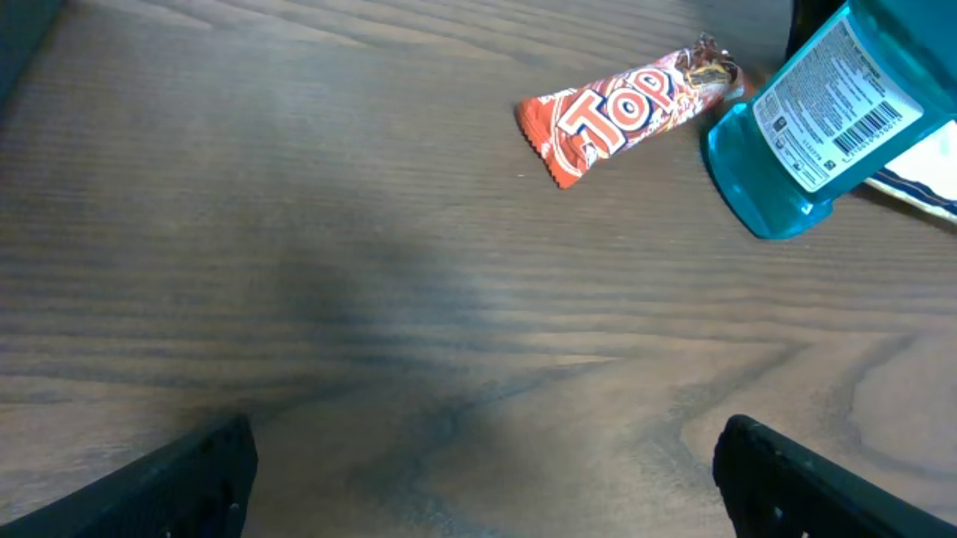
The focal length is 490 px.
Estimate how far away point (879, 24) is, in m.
0.198
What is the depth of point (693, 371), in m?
0.222
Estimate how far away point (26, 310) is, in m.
0.163
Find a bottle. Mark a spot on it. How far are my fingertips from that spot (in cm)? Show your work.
Where the fingertips would meet: at (477, 441), depth ≈ 9.5 cm
Bottle: at (859, 96), depth ≈ 20.7 cm
Forward = object depth − fingertip depth = 20.7 − 9.5 = 11.2 cm
Right of the fingertips ≈ 16.3 cm
Down from the fingertips ≈ -10.8 cm
Distance = √(forward² + right² + down²) = √(11.2² + 16.3² + (-10.8)²) = 22.5 cm
